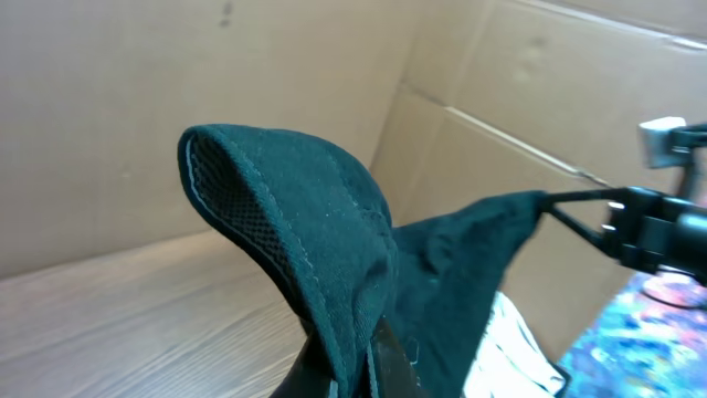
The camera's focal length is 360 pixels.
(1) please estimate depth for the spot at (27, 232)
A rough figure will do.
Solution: Somewhere near 24 inches.
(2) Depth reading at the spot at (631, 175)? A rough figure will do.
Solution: 30 inches from the camera.
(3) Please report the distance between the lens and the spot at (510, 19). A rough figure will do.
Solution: 34 inches or so.
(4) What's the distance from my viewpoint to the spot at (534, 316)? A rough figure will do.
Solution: 38 inches.
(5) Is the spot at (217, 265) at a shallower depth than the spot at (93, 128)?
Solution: No.
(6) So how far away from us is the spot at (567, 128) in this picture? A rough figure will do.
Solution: Estimated at 33 inches.
